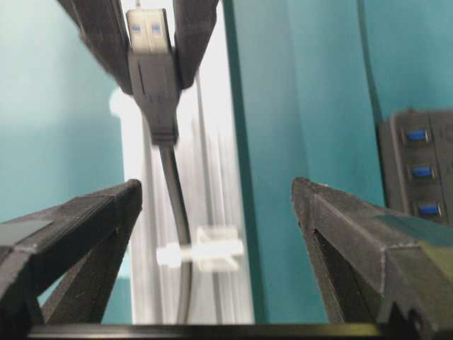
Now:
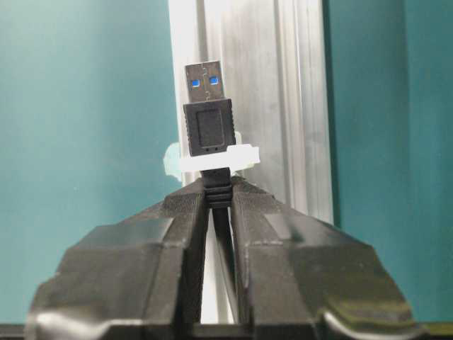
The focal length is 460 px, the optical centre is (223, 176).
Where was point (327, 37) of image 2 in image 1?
[228, 14]
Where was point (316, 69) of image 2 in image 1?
[221, 33]
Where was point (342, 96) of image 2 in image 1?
[241, 54]
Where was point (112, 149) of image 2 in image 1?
[66, 92]
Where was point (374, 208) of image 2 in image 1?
[272, 135]
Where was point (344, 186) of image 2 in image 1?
[247, 118]
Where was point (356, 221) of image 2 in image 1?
[258, 145]
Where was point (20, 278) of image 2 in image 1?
out of view
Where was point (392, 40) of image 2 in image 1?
[275, 17]
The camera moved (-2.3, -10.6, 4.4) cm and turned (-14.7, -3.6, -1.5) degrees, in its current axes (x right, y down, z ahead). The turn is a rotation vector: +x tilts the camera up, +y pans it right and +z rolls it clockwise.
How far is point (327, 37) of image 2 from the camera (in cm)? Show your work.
Match in image 1: (228, 14)
Lens distortion: small
Without the rotation = (228, 14) rotated by (14.7, 3.6, 1.5) degrees = (266, -136)
Shift in y = -136 − 37 = -173 px
Pixels from centre = -136 − 176 = -312 px
Depth = (focal length × move down − pixels from centre × move ahead) ÷ shift = (460 × (-10.6) − (-312) × 4.4) ÷ (-173) = (-4876 − (-1372.8)) ÷ (-173) = -3503.2 ÷ (-173) = 20.2 cm
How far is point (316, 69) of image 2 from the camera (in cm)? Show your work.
Match in image 1: (221, 33)
Lens distortion: small
Without the rotation = (221, 33) rotated by (14.7, 3.6, 1.5) degrees = (258, -111)
Shift in y = -111 − 69 = -180 px
Pixels from centre = -111 − 176 = -287 px
Depth = (focal length × move down − pixels from centre × move ahead) ÷ shift = (460 × (-10.6) − (-287) × 4.4) ÷ (-180) = (-4876 − (-1262.8)) ÷ (-180) = -3613.2 ÷ (-180) = 20.1 cm
